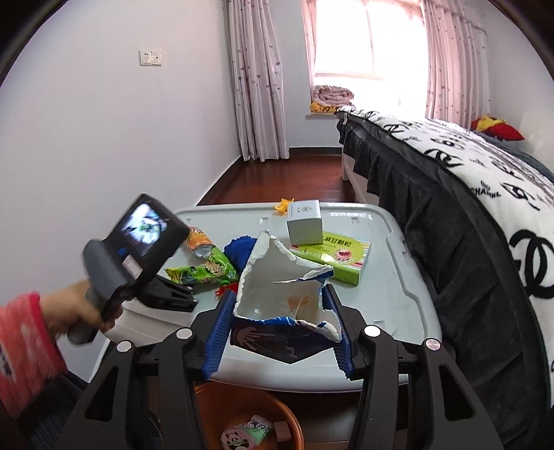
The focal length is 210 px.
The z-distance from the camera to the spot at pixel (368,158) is 73 cm.
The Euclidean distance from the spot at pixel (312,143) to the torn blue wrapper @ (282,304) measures 221 cm.
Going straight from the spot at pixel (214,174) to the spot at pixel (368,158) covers 112 cm.
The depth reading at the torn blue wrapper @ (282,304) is 12 cm.
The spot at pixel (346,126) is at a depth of 106 cm.
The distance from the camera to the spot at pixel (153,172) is 81 cm.
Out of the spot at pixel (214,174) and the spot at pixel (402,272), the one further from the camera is the spot at pixel (214,174).
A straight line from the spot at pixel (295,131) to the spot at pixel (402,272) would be 199 cm long.
